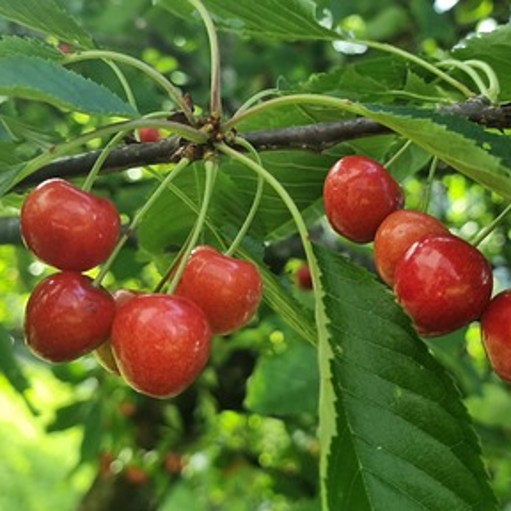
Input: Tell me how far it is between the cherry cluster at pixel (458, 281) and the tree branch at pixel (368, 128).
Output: 5.1 cm.
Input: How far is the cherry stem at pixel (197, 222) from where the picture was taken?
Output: 33.0 cm.
